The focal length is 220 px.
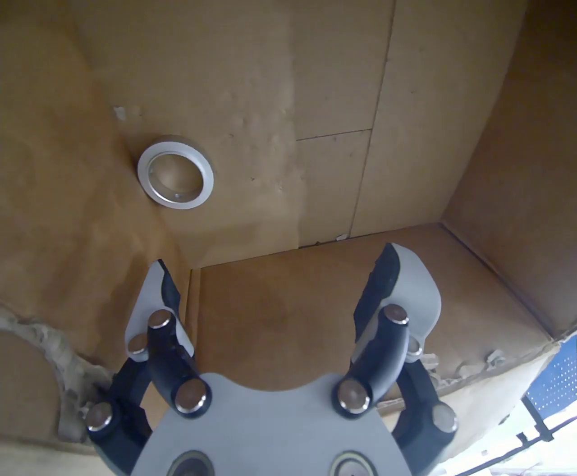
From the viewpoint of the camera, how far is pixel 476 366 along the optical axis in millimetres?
141

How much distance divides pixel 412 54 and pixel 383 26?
2.9cm

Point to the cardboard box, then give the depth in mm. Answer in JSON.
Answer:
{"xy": [406, 112], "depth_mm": 158}

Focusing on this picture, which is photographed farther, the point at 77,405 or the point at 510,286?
the point at 510,286

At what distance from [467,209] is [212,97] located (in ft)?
0.834

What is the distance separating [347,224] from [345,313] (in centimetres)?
9.3

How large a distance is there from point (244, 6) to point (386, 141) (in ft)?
0.439

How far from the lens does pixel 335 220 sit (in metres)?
0.222

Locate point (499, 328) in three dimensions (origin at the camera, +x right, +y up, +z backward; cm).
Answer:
(17.4, -7.1, -15.6)

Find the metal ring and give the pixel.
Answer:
[176, 174]

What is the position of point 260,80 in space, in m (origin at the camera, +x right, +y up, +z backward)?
(-0.012, 0.098, -0.130)

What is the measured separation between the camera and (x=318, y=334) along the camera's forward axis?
0.167 m

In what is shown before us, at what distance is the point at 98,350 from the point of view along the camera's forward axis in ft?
0.280

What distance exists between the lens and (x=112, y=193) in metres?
0.115

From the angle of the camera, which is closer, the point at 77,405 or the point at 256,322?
the point at 77,405

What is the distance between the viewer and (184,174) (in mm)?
162

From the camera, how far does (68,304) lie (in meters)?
0.076

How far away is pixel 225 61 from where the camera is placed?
0.120 meters

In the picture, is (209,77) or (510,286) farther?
(510,286)
